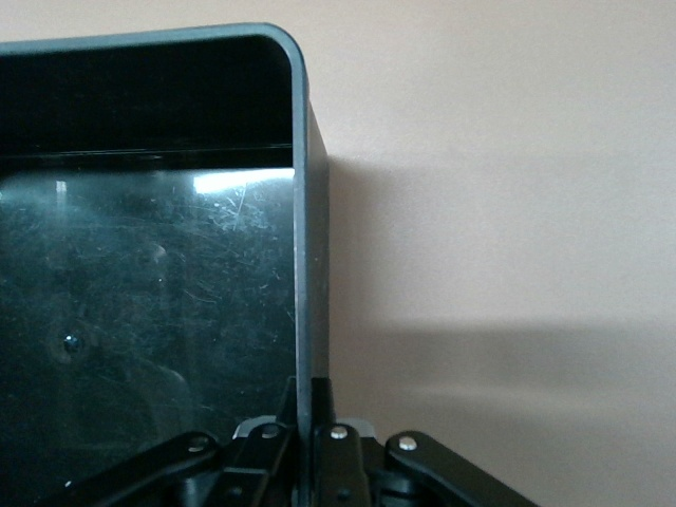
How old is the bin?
Can't tell from the photo.
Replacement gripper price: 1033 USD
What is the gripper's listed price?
1033 USD
What's the range from the camera to the spot at (95, 104)?
17.1 cm
How far from the point at (301, 211) is the spot at (95, 104)?
11.6 cm
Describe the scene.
A dark, empty-looking bin with a rounded corner and a scratched, shiny bottom fills the left side of the view. Black gripper fingers with metal screws reach in from the bottom edge, on either side of the bin's rim. The rest is a plain pale beige surface with soft shadows on the right.
Report the depth difference of the spot at (74, 261) with respect to the point at (301, 211).
11.6 cm
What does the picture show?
Black gripper fingers at the side of a dark plastic bin, against a plain beige surface.
